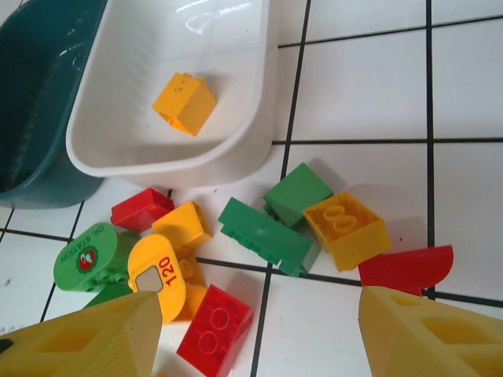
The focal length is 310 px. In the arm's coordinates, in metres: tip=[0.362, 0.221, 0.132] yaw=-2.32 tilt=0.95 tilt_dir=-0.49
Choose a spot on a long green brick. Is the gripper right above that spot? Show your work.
Long green brick: at (263, 236)
Going straight down, the gripper lands at: (322, 321)
Error right in the picture ≈ -0.025 m
Error up in the picture ≈ 0.049 m
Picture right, in the arm's axes = (cos(yaw), sin(yaw)) = (cos(-2.32), sin(-2.32)) = (-0.681, -0.732)
Picture up, in the arm's axes = (-sin(yaw), cos(yaw)) = (0.732, -0.681)
Move = error right × picture right + error up × picture up = -0.025 × (-0.681, -0.732) + 0.049 × (0.732, -0.681) = (0.053, -0.015) m
New position = tip + move = (0.362, 0.221) + (0.053, -0.015) = (0.415, 0.206) m
Distance to move = √(0.053² + (-0.015)²) = 0.055 m
Lined up (within 0.02 m)? 0.055 ≥ 0.02, so no
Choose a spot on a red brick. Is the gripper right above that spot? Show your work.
Red brick: at (214, 330)
Going straight down, the gripper lands at: (322, 321)
Error right in the picture ≈ -0.063 m
Error up in the picture ≈ -0.004 m
Picture right, in the arm's axes = (cos(yaw), sin(yaw)) = (cos(-2.32), sin(-2.32)) = (-0.681, -0.732)
Picture up, in the arm's axes = (-sin(yaw), cos(yaw)) = (0.732, -0.681)
Move = error right × picture right + error up × picture up = -0.063 × (-0.681, -0.732) + (-0.004) × (0.732, -0.681) = (0.040, 0.049) m
New position = tip + move = (0.362, 0.221) + (0.040, 0.049) = (0.402, 0.270) m
Distance to move = √(0.040² + 0.049²) = 0.063 m
Lined up (within 0.02 m)? 0.063 ≥ 0.02, so no
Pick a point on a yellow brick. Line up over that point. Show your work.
Yellow brick: at (185, 102)
Going straight down, the gripper lands at: (322, 321)
Error right in the picture ≈ -0.085 m
Error up in the picture ≈ 0.168 m
Picture right, in the arm's axes = (cos(yaw), sin(yaw)) = (cos(-2.32), sin(-2.32)) = (-0.681, -0.732)
Picture up, in the arm's axes = (-sin(yaw), cos(yaw)) = (0.732, -0.681)
Move = error right × picture right + error up × picture up = -0.085 × (-0.681, -0.732) + 0.168 × (0.732, -0.681) = (0.181, -0.052) m
New position = tip + move = (0.362, 0.221) + (0.181, -0.052) = (0.543, 0.169) m
Distance to move = √(0.181² + (-0.052)²) = 0.188 m
Lined up to begin with (within 0.02 m)? 0.188 ≥ 0.02, so no
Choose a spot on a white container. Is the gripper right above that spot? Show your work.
White container: at (196, 46)
Going straight down, the gripper lands at: (322, 321)
Error right in the picture ≈ -0.095 m
Error up in the picture ≈ 0.265 m
Picture right, in the arm's axes = (cos(yaw), sin(yaw)) = (cos(-2.32), sin(-2.32)) = (-0.681, -0.732)
Picture up, in the arm's axes = (-sin(yaw), cos(yaw)) = (0.732, -0.681)
Move = error right × picture right + error up × picture up = -0.095 × (-0.681, -0.732) + 0.265 × (0.732, -0.681) = (0.259, -0.111) m
New position = tip + move = (0.362, 0.221) + (0.259, -0.111) = (0.621, 0.110) m
Distance to move = √(0.259² + (-0.111)²) = 0.282 m
Lined up (within 0.02 m)? 0.282 ≥ 0.02, so no
